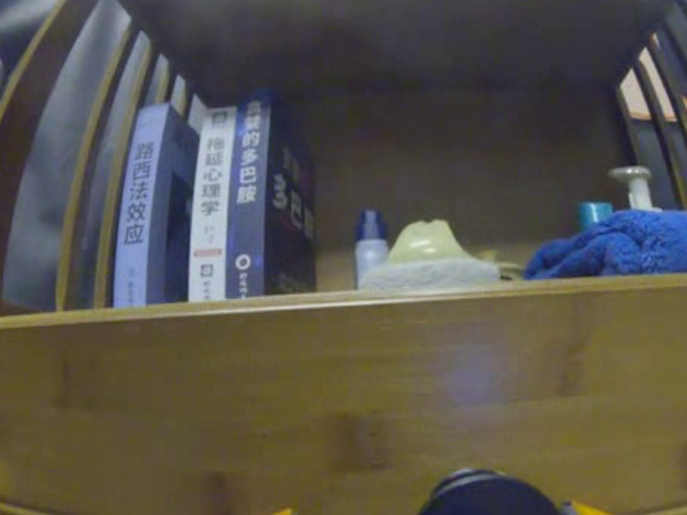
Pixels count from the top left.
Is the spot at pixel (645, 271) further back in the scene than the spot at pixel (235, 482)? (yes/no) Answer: yes
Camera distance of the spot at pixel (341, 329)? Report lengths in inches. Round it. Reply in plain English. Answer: Roughly 7 in.
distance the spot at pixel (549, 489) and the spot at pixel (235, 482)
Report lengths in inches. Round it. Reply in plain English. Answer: It comes to 4 in.
